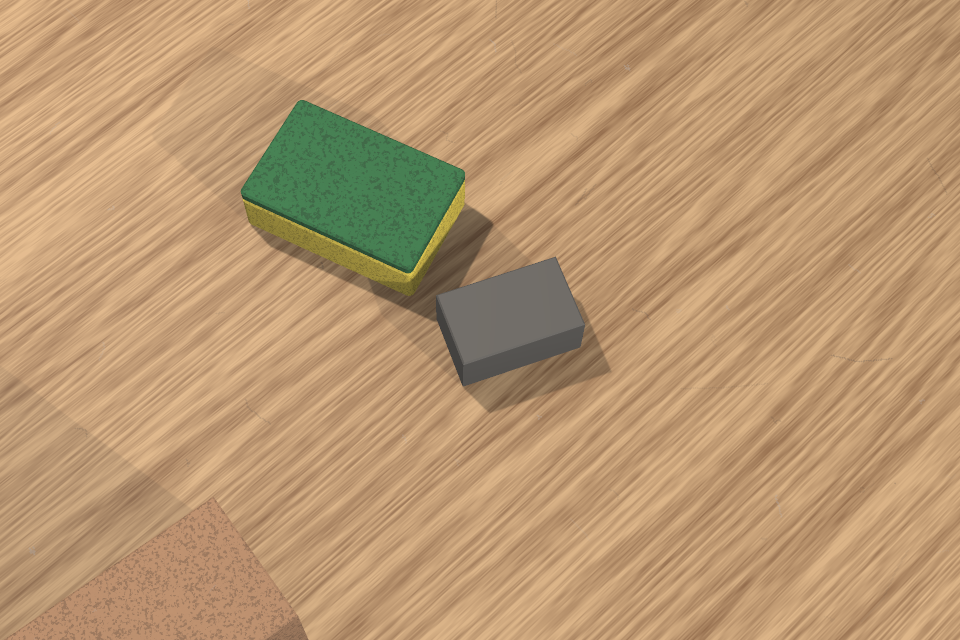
Distance, the sponge near (354, 196) to the spot at pixel (47, 3) in centimetres?
The direct distance between the sponge near (354, 196) and the spot at pixel (47, 3) works out to 21.2 centimeters.
Is the block near (509, 321) more than 130 centimeters from where the picture was taken? Return a boolean.
False
What's the camera's distance to the sponge near (354, 196) in centimetres?
The sponge near (354, 196) lies at roughly 66.5 centimeters from the camera.
